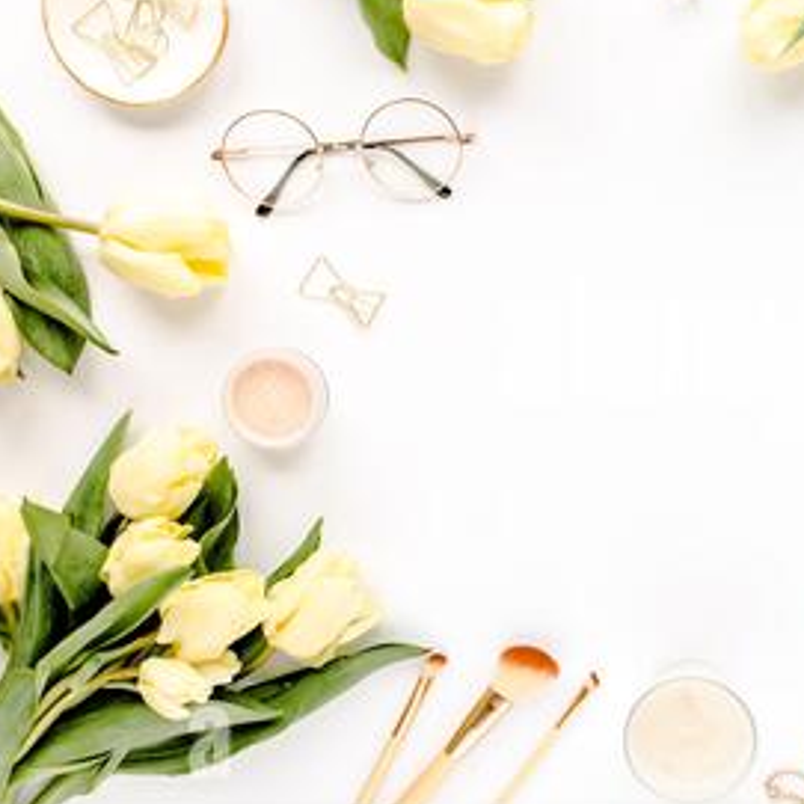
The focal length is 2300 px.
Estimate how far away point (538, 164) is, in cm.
121.9
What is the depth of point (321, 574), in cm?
118.8
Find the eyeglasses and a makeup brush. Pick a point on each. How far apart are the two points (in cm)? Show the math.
Eyeglasses: at (381, 146), depth ≈ 121.5 cm
Makeup brush: at (485, 716), depth ≈ 122.5 cm
Offset in the image plane ≈ 30.7 cm
Depth offset = 122.5 − 121.5 = 1.0 cm
Straight-line distance = √(offset in the image plane² + depth offset²) = √(30.7² + 1.0²) = 30.7 cm
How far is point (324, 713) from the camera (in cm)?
123.4
